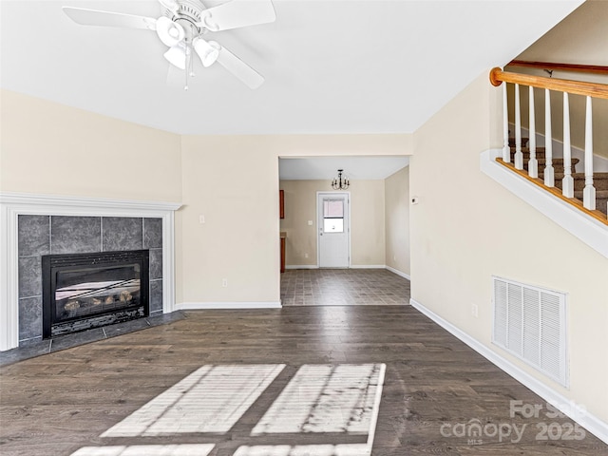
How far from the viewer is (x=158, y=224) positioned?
360 centimetres

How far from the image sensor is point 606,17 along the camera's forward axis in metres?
2.32

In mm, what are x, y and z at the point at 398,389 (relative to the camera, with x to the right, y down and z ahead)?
(659, 1122, 1899)

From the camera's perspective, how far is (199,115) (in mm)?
3152

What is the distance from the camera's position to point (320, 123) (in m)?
3.40

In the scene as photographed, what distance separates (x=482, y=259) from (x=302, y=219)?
5.54 meters

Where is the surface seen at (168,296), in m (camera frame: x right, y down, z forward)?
(-1.80, 0.92, 3.62)

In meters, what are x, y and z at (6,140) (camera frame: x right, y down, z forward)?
(-2.79, -0.82, 2.55)

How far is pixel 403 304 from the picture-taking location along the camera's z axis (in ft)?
12.8

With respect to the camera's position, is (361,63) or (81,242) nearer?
(361,63)

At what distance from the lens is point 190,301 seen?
12.4 feet

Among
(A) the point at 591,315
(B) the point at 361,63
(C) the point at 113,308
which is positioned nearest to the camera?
(A) the point at 591,315

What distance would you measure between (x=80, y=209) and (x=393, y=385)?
3.48 meters

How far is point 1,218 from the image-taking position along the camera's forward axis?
8.16ft

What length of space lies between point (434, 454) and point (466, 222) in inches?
73.8

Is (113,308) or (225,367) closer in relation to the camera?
(225,367)

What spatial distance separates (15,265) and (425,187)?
4.40m

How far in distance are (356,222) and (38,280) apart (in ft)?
21.1

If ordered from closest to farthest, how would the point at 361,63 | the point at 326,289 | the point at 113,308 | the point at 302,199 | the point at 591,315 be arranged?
the point at 591,315 → the point at 361,63 → the point at 113,308 → the point at 326,289 → the point at 302,199

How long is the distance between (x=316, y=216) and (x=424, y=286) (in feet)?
14.6

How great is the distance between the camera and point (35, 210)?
267 centimetres

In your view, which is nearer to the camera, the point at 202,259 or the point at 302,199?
the point at 202,259

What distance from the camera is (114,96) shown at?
269cm
